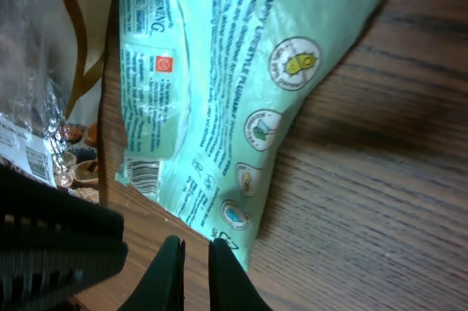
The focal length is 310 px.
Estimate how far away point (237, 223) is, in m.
0.108
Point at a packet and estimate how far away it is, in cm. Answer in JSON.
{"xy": [236, 39], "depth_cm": 7.5}
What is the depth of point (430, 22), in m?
0.079
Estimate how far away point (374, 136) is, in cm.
9.7
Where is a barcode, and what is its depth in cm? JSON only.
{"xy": [143, 170], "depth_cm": 12.7}
